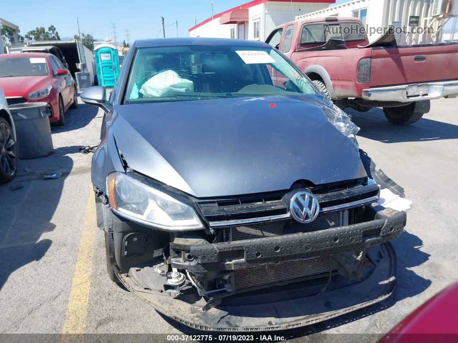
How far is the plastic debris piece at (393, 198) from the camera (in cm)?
407.8
